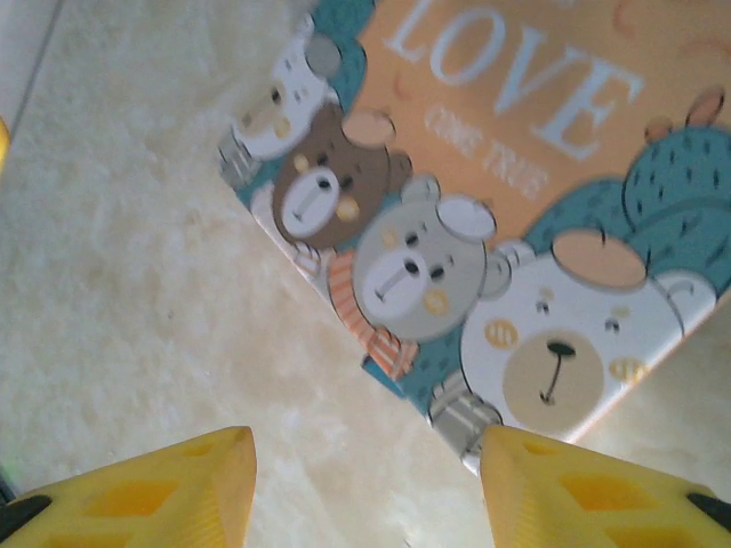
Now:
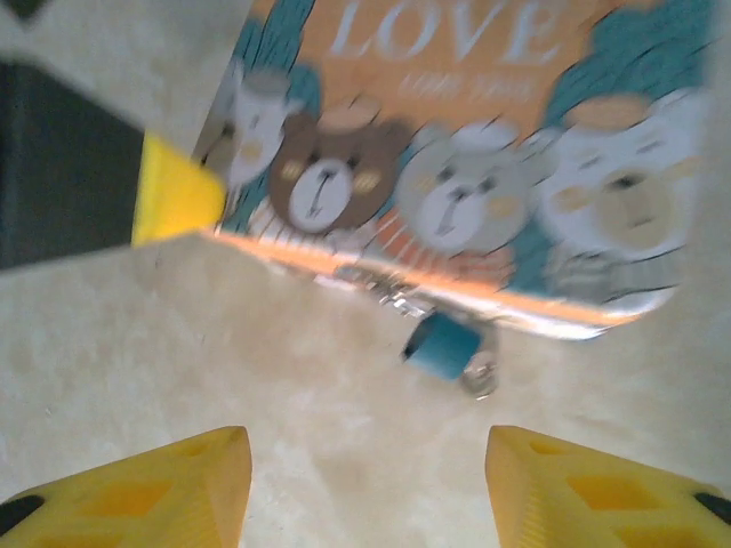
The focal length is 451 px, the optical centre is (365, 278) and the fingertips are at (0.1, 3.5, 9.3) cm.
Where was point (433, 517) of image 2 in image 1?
[409, 515]
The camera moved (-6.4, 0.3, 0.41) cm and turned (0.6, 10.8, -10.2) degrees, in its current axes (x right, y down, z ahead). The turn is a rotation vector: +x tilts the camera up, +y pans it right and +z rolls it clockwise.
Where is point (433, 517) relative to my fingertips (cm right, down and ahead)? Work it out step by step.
In image 1: (409, 515)
Lens distortion: small
With the camera's turn undone = (409, 515) rotated by (-0.6, -10.8, 10.2) degrees = (280, 520)
Parallax in x = 280 - 433 = -153 px
Pixels from centre = 280 - 365 = -85 px
Depth = (focal length · move right - pixels from centre · move ahead) / parallax = (451 · (-6.4) - (-85) · 0.41) / (-153) = (-2886.4 - (-34.85)) / (-153) = -2851.55 / (-153) = 18.6 cm
Right of the camera = (x - centre x) · depth / focal length = (433 - 365) · 18.6 / 451 = 2.8 cm
Down from the camera = (y - centre y) · depth / focal length = (517 - 278) · 18.6 / 451 = 9.9 cm
From the fingertips = (right, down, depth) - fingertips = (2.8, 9.9, 18.6) - (0.1, 3.5, 9.3) = (2.7, 6.4, 9.3) cm
Between the fingers? no
